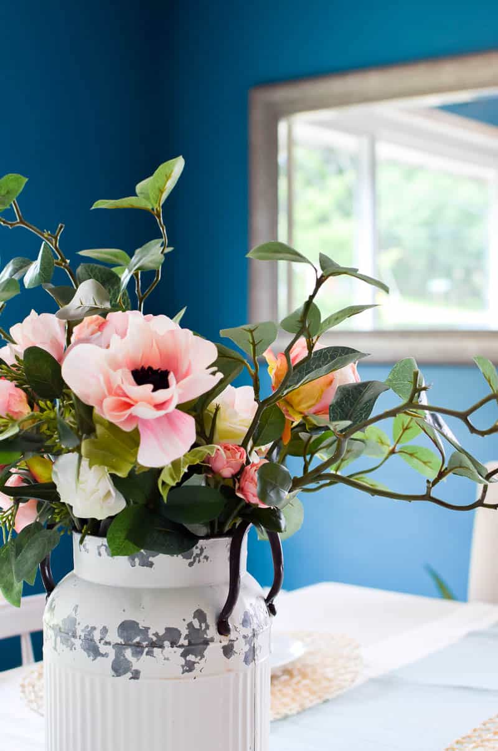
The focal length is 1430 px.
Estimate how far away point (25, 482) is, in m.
1.128
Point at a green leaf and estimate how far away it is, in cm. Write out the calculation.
Pixel: (322, 366)
Edges: (282, 391), (355, 349)
Apparent size = √((355 - 282)² + (391 - 349)²) = 84 px
Real size ≈ 6.5 cm
Distance = focal length · real size / apparent size = 1430 · 6.5 / 84 = 110.7 cm
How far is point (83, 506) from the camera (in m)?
1.018
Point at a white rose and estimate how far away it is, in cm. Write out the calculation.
Pixel: (86, 488)
Edges: (55, 461), (117, 513)
Apparent size = √((117 - 55)² + (513 - 461)²) = 81 px
Real size ≈ 5.8 cm
Distance = focal length · real size / apparent size = 1430 · 5.8 / 81 = 102.4 cm
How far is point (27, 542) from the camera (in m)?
1.095
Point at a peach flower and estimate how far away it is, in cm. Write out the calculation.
Pixel: (146, 382)
Edges: (83, 343), (194, 421)
Apparent size = √((194 - 83)² + (421 - 343)²) = 136 px
Real size ≈ 9.3 cm
Distance = focal length · real size / apparent size = 1430 · 9.3 / 136 = 97.8 cm
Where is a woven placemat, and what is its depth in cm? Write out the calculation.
Pixel: (287, 682)
Edges: (23, 694), (362, 664)
Apparent size = √((362 - 23)² + (694 - 664)²) = 340 px
Real size ≈ 39.7 cm
Distance = focal length · real size / apparent size = 1430 · 39.7 / 340 = 167.0 cm
